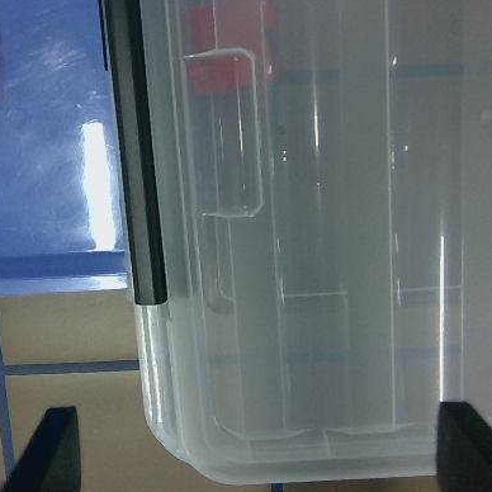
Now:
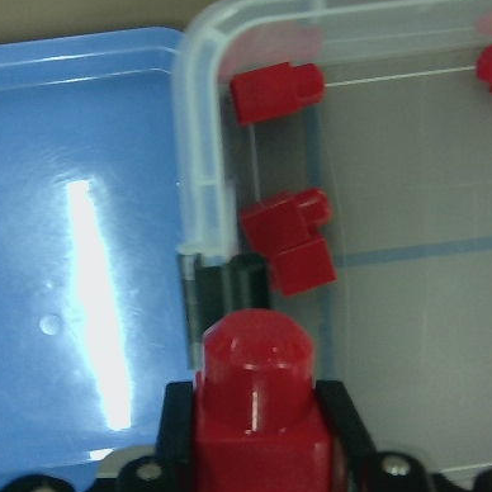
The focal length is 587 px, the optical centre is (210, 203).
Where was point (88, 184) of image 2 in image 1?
out of view
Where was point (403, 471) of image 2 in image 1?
on the gripper
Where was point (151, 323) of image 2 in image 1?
hidden
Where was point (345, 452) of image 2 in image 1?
on the gripper
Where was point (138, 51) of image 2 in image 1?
out of view
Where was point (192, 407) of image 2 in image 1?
on the gripper
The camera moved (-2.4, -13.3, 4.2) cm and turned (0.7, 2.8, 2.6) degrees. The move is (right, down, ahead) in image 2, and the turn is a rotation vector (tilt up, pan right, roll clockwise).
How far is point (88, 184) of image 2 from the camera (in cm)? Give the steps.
Match in image 1: out of view, so can't triangulate
Depth ≈ 40.3 cm
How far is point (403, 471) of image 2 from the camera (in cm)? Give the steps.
Match in image 1: it moves with the camera, so can't triangulate
Depth ≈ 11.1 cm
